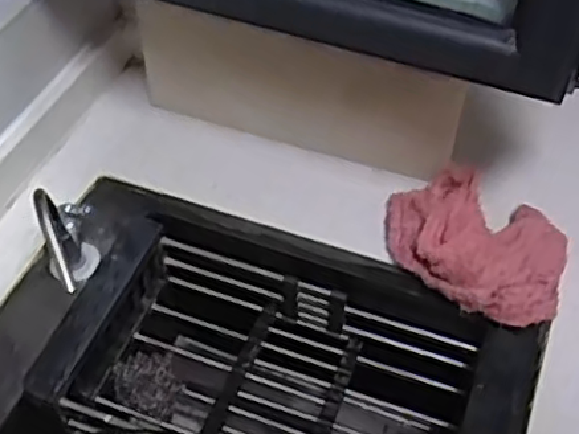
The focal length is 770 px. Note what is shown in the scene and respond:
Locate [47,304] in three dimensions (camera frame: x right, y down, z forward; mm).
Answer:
(-210, 77, 675)

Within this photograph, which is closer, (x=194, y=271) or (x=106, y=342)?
(x=106, y=342)

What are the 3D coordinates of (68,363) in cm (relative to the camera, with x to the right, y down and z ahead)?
(-18.5, 12.3, 65.1)

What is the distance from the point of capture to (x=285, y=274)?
2.306ft

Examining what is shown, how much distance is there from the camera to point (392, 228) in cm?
70.2

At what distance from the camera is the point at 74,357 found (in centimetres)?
65.7

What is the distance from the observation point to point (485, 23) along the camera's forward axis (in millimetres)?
567

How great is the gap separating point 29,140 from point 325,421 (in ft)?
1.27

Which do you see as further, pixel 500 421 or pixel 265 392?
pixel 265 392

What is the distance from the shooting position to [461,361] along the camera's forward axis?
701mm

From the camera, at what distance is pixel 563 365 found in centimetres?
62.9

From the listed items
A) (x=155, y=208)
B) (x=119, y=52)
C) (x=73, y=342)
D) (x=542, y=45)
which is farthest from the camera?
(x=119, y=52)

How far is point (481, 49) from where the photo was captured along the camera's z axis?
55.6 centimetres

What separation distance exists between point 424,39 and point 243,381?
0.35m

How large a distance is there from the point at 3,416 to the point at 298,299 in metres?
0.28

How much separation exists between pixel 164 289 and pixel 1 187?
0.596ft

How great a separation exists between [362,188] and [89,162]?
278 mm

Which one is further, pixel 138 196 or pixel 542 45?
pixel 138 196

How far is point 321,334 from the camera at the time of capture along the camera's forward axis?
2.413 ft

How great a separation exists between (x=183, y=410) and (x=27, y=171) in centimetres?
27.7

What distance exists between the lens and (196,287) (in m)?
0.77

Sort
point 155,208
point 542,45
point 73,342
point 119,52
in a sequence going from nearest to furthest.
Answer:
point 542,45 → point 73,342 → point 155,208 → point 119,52

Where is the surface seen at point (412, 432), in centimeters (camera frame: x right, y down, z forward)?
(10.7, 18.7, 67.1)
